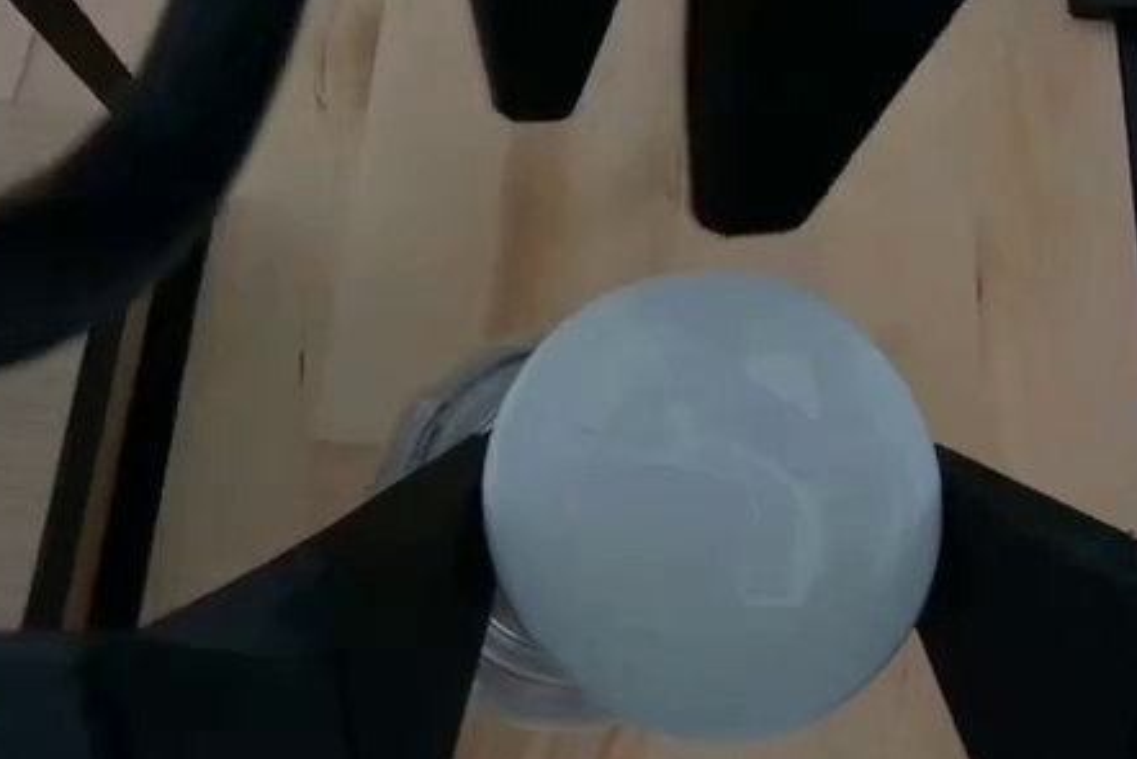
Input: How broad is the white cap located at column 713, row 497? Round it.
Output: 2 in, roughly.
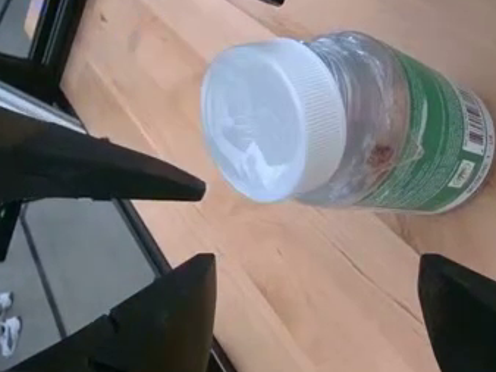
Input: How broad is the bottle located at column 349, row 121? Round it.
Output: 2 in, roughly.
